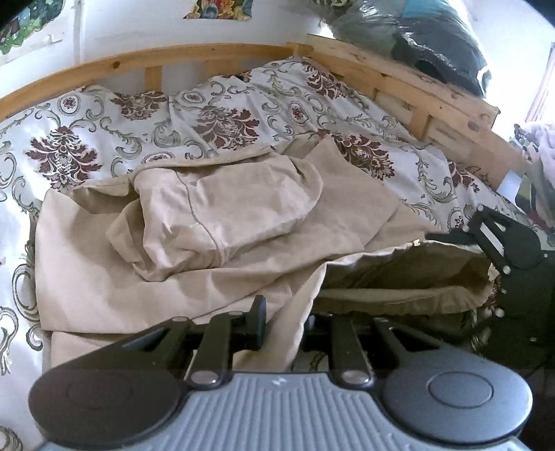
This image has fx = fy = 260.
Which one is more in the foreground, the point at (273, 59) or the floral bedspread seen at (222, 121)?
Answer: the floral bedspread seen at (222, 121)
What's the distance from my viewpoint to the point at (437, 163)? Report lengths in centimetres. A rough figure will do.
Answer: 47 cm
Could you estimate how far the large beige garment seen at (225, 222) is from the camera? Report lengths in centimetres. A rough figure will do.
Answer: 31 cm
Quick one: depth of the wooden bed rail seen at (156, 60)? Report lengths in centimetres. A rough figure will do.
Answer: 51 cm
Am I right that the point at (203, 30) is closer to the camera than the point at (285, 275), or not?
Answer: no
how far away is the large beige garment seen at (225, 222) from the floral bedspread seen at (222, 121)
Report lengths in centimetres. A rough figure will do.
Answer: 34 cm
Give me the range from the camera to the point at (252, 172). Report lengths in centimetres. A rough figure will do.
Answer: 36 cm
